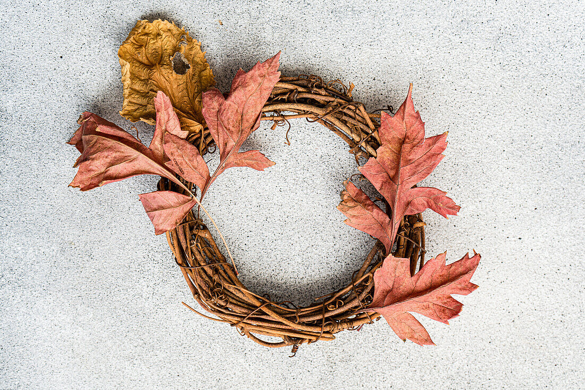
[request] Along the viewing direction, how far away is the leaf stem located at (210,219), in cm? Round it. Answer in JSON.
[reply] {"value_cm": 30}
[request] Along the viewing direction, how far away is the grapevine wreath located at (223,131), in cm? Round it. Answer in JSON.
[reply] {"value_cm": 28}
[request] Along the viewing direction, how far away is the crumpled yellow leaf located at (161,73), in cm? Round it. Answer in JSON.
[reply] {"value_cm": 30}
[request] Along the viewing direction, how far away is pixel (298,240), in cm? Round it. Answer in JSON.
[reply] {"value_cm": 33}
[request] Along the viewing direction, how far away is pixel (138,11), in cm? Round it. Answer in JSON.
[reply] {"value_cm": 32}
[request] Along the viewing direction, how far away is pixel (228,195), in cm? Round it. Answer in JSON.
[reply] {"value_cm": 33}
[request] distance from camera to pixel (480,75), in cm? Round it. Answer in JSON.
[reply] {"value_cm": 33}
